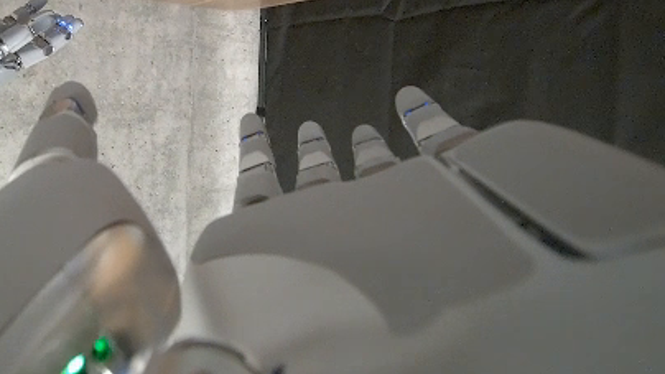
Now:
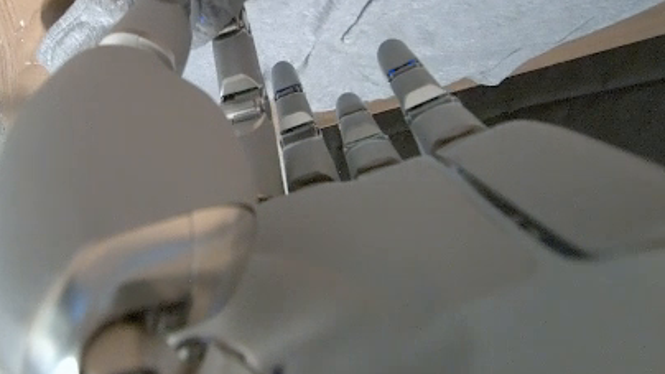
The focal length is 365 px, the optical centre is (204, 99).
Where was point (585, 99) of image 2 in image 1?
[510, 5]
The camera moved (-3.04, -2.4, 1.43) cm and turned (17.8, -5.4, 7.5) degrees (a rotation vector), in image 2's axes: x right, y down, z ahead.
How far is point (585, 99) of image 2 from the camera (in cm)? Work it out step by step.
Same point in image 1: (510, 5)
Lens distortion: small, but non-square pixels can throw off triangulation
Estimated depth ≈ 48.7 cm
